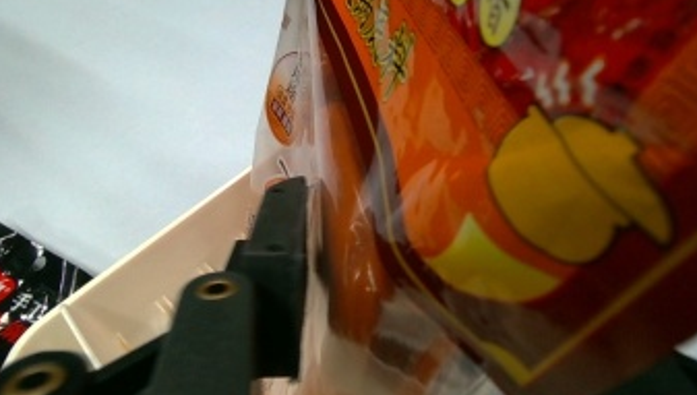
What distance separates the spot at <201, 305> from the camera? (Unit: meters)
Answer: 0.069 meters.
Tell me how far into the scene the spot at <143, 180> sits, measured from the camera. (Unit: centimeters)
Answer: 29.2 centimeters.
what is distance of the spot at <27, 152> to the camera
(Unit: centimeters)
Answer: 31.4 centimeters.
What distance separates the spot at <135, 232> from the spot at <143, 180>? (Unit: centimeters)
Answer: 4.3 centimeters.
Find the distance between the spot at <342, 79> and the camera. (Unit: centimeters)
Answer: 8.6 centimeters.
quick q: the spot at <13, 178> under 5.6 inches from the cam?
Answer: No.
